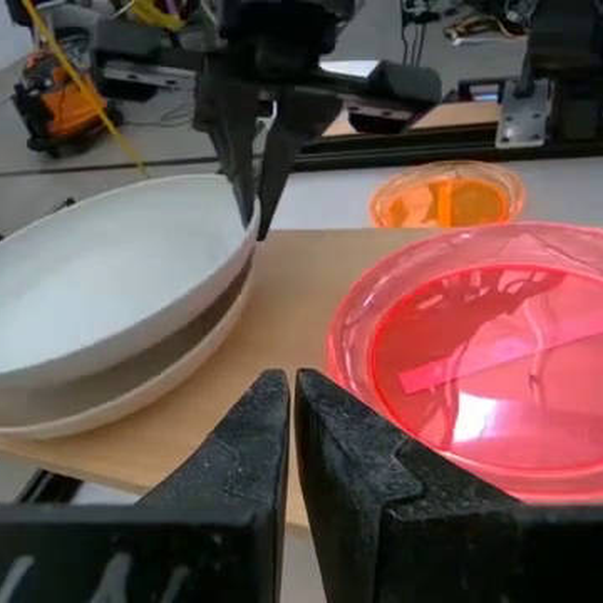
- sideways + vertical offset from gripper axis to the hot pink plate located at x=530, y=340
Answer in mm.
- Right by 117 mm and down by 42 mm
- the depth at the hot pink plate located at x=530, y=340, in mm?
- About 242 mm
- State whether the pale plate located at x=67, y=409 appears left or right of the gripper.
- Left
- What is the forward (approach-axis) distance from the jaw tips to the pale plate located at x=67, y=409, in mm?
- About 124 mm
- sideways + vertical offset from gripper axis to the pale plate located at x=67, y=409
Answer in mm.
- Left by 93 mm and down by 76 mm
